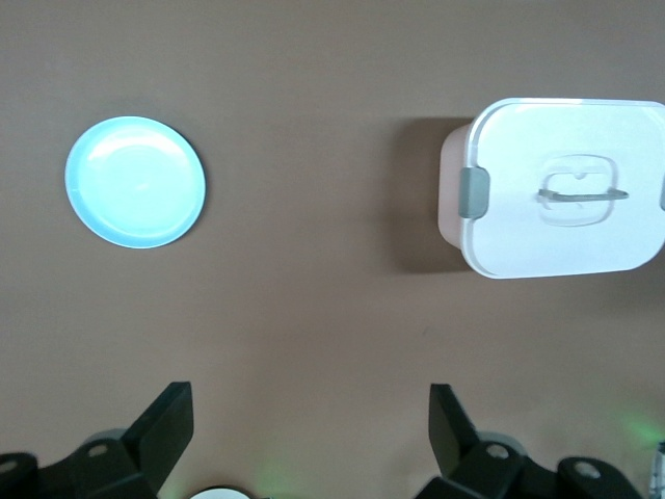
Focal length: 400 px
- need width of the light blue plate at (135, 181)
Measure in inches. Roughly is fine. Write numbers in words.
- Seven inches.
- Checking: how far is the light blue plate at (135, 181) from my camera right now in inches? Roughly is fine. Write numbers in words.
- Twenty-three inches.
